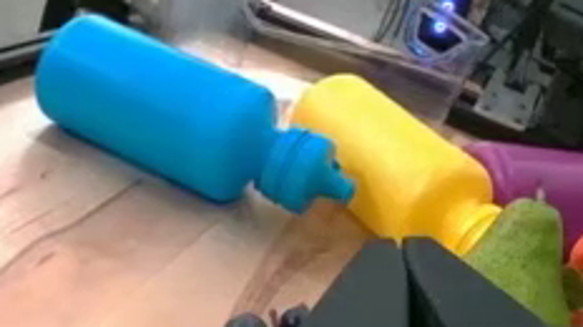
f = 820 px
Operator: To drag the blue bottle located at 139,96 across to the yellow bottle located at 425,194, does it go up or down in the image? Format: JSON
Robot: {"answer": "down"}
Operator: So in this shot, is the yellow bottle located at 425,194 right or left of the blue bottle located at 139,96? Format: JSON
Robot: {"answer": "right"}
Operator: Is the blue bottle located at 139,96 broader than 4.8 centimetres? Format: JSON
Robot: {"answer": true}
